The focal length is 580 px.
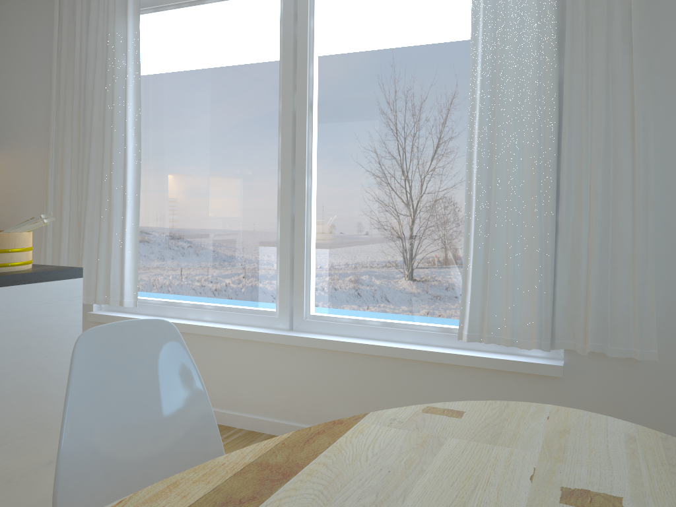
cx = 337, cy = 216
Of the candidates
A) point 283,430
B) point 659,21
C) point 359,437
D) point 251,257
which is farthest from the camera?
point 251,257

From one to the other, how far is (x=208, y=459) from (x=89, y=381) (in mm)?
370

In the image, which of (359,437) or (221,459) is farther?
(359,437)

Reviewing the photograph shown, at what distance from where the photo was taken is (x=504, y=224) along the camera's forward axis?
2.51 meters

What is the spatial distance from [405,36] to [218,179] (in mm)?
1305

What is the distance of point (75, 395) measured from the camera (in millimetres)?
1299

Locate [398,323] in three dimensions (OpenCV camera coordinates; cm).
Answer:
(30, 53, 289)

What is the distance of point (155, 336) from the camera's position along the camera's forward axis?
1.48m

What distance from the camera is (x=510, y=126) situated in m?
2.50

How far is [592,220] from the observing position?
2367 mm

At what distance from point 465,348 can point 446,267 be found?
39 cm

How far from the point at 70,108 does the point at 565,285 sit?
301 cm

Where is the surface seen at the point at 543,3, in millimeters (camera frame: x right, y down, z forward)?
(873, -904, 2481)

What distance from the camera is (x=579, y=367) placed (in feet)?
8.13

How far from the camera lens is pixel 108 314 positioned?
352cm

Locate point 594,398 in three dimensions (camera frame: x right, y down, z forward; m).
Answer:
(1.08, 0.76, 2.45)

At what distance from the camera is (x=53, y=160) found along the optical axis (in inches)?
145

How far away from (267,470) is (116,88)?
2956 mm

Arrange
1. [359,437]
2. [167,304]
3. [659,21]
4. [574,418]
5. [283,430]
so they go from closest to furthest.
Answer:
[359,437], [574,418], [659,21], [283,430], [167,304]

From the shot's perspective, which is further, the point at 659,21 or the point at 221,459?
the point at 659,21

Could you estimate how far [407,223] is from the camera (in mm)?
2887

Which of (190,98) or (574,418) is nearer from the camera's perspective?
(574,418)

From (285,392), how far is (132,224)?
133 cm
